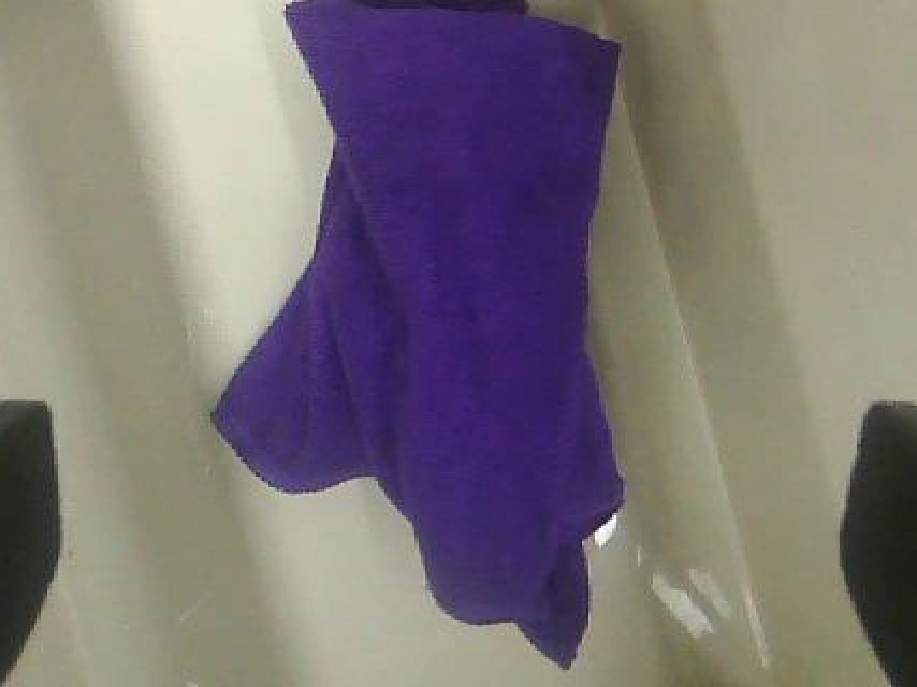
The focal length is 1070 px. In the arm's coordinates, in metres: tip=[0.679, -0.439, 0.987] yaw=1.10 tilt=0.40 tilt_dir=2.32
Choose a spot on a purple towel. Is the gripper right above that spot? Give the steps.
Purple towel: pixel (456, 284)
Spot straight below the gripper: (348, 320)
Offset right in the picture ≈ 0.027 m
Offset up in the picture ≈ 0.010 m
Picture right, in the arm's axes = (cos(yaw), sin(yaw)) = (cos(1.10), sin(1.10)) = (0.454, 0.891)
Picture up, in the arm's axes = (-sin(yaw), cos(yaw)) = (-0.891, 0.454)
Move = offset right · picture right + offset up · picture up = 0.027 · (0.454, 0.891) + 0.010 · (-0.891, 0.454) = (0.003, 0.029) m
Goal = tip + move = (0.679, -0.439) + (0.003, 0.029) = (0.682, -0.410) m
Distance to move = √(0.003² + 0.029²) = 0.029 m
Lined up (within 0.02 m)? 0.029 ≥ 0.02, so no
